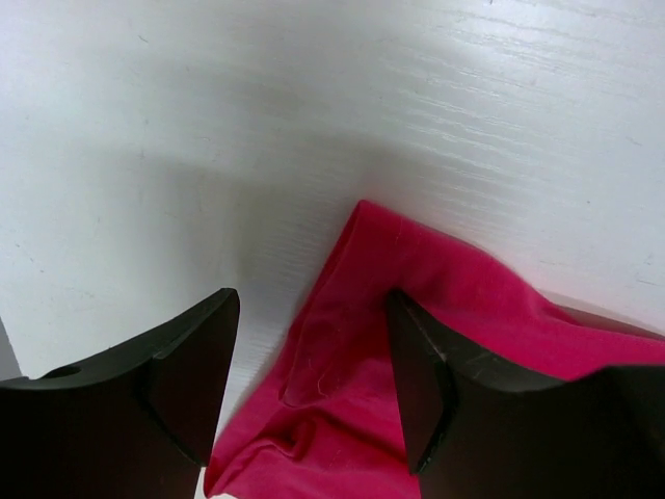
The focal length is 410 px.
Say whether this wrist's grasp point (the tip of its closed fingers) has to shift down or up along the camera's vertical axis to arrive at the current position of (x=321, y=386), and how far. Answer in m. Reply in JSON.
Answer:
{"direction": "down", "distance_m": 0.038}

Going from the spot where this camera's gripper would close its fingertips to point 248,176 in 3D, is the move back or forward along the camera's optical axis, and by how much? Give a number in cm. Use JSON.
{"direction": "back", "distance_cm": 2.0}

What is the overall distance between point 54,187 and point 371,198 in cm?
11.0

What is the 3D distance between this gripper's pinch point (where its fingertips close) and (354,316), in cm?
1.8

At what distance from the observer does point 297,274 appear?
15.1 centimetres

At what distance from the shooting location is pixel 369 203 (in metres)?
0.129

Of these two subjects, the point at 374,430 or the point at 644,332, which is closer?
the point at 644,332

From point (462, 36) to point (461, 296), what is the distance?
0.081 metres

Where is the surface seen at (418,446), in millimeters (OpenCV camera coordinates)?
(23, 46, 98)

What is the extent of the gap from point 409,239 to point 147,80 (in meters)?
0.092

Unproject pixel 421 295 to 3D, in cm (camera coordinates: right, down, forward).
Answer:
(3.4, 1.5, 14.2)

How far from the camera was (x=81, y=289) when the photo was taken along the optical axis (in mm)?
169

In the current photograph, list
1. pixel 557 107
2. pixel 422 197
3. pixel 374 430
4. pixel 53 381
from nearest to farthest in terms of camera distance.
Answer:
pixel 53 381 → pixel 557 107 → pixel 422 197 → pixel 374 430

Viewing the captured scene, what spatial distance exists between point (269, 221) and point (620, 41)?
0.106 meters

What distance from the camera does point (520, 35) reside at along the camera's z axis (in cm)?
9.8

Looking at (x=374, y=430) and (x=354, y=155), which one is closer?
(x=354, y=155)

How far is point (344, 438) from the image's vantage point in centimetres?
18.3

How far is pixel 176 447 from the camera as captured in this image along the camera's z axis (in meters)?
0.092

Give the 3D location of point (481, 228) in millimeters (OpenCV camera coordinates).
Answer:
(50, -8, 130)

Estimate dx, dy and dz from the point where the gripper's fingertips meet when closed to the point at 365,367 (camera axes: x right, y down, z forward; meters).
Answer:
(0.021, 0.028, 0.010)

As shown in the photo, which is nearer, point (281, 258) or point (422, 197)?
point (422, 197)

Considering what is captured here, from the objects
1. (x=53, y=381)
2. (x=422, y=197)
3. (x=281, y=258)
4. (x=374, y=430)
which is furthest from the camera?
(x=374, y=430)

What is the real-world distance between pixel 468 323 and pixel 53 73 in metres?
0.154

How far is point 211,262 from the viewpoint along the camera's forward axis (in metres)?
0.152

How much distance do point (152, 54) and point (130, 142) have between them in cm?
2.9

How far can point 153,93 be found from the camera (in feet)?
0.384

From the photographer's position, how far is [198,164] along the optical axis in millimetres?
129
